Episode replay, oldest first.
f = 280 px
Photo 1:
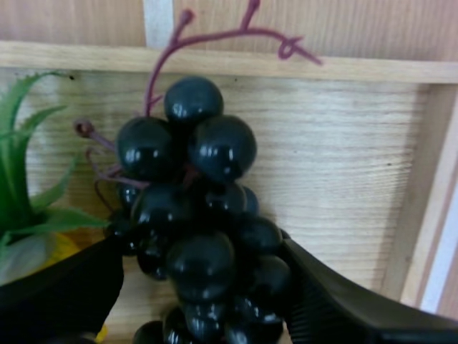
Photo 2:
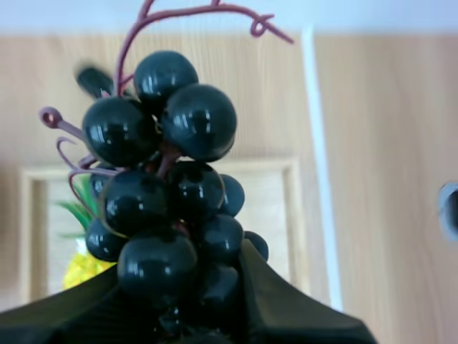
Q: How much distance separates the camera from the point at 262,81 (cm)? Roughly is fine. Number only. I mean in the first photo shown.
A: 12
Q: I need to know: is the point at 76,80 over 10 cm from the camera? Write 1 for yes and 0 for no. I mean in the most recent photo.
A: 1
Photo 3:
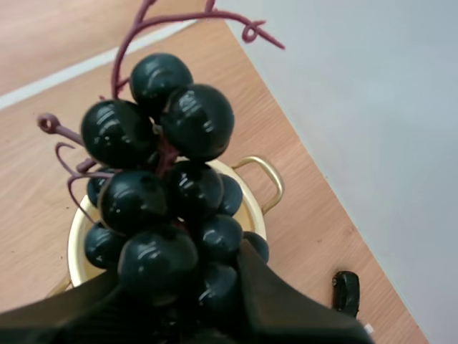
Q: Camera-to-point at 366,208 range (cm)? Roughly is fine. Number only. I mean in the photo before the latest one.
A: 31
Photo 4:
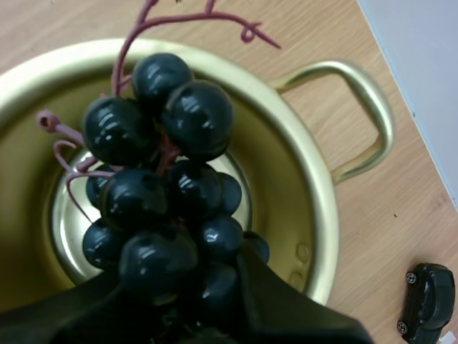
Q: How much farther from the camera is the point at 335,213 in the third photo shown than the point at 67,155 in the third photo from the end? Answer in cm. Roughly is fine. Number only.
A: 8
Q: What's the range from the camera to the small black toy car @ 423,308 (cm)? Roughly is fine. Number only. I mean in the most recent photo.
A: 21
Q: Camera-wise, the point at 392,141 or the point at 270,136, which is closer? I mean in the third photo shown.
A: point at 392,141
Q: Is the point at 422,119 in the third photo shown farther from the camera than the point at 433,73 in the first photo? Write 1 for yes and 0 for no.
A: 1
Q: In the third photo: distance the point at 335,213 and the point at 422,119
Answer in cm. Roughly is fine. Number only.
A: 15
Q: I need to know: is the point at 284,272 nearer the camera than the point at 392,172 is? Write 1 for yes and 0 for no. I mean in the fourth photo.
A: 1
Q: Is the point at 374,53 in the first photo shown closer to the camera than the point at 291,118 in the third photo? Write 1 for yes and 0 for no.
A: 1
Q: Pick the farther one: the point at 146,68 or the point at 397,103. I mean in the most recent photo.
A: point at 397,103
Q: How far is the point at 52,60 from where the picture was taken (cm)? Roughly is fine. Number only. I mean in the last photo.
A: 10
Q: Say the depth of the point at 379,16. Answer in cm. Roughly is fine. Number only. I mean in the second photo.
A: 30
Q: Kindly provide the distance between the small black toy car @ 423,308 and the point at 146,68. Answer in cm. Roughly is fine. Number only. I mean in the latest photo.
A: 25
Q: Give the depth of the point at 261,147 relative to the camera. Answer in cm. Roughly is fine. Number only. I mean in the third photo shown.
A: 35
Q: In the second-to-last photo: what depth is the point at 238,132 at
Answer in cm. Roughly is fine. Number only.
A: 35
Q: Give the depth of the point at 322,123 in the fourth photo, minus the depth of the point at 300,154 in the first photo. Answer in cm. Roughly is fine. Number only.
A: 7
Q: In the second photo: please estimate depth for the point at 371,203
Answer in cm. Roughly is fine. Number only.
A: 31
